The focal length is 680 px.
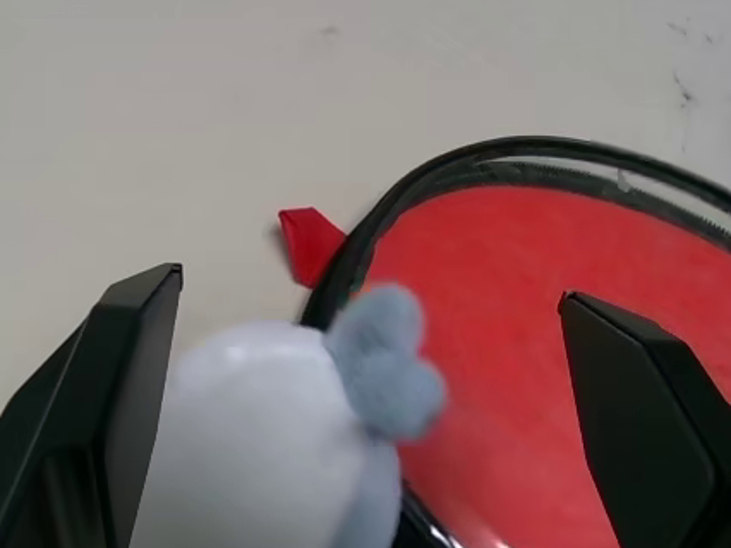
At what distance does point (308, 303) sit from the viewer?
0.744ft

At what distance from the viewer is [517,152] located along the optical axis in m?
0.27

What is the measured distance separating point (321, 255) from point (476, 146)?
0.08 metres

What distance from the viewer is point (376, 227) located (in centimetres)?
24.0

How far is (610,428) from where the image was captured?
0.11 m

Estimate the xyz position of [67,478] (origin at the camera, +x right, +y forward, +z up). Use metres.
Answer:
(-0.035, 0.076, -0.024)

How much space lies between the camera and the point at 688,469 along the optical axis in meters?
0.09

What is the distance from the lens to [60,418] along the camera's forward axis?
0.258ft

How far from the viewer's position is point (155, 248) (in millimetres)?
230

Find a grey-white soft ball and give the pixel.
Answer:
(275, 445)

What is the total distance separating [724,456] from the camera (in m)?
0.08

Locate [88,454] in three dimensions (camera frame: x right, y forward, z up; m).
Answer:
(-0.032, 0.076, -0.021)
